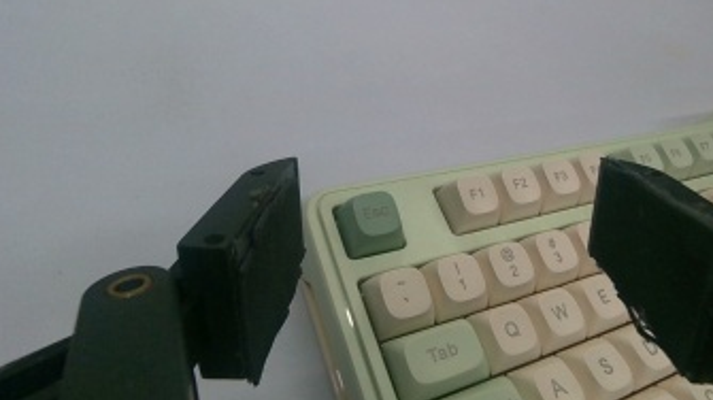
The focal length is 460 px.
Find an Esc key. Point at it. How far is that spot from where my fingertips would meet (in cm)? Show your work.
Where the fingertips would meet: at (442, 209), depth ≈ 11.2 cm
Esc key: at (369, 224), depth ≈ 14.0 cm
Ahead = object depth - fingertip depth = 14.0 - 11.2 = 2.8 cm
Right of the fingertips ≈ -1.9 cm
Down from the fingertips ≈ 0.6 cm
Distance = sqrt(ahead^2 + right^2 + down^2) = sqrt(2.8^2 + (-1.9)^2 + 0.6^2) = 3.4 cm
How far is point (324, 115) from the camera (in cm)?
22.4
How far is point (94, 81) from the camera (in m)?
0.207
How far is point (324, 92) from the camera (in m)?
0.235
